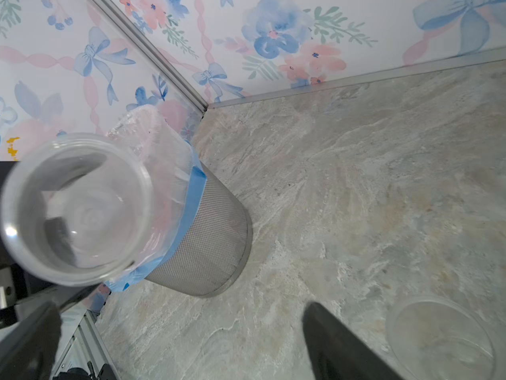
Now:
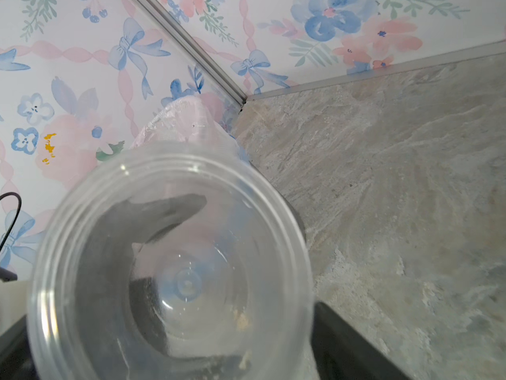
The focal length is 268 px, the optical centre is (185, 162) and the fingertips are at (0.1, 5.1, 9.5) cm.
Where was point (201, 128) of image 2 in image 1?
[155, 135]
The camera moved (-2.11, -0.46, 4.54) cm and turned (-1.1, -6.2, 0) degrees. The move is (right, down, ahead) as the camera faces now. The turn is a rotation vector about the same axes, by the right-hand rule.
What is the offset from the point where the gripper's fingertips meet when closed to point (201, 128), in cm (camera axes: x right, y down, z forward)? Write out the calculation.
Same point in image 1: (155, 135)
Lens distortion: small
With the camera's turn undone = (155, 135) rotated by (1.1, 6.2, 0) degrees = (184, 130)
Parallax in x = 184 − 201 = -17 px
Pixels from centre = 184 − 185 = -1 px
Depth = (focal length × move right − pixels from centre × move ahead) ÷ parallax = (268 × (-2.11) − (-1) × 4.54) ÷ (-17) = (-565.48 − (-4.54)) ÷ (-17) = -560.94 ÷ (-17) = 33.0 cm
Right of the camera ≈ 2.0 cm
Down from the camera ≈ -3.9 cm
Offset = (right, down, depth) − fingertips = (2.0, -3.9, 33.0) − (0.1, 5.1, 9.5) = (1.9, -9.0, 23.5) cm
Between the fingers? no
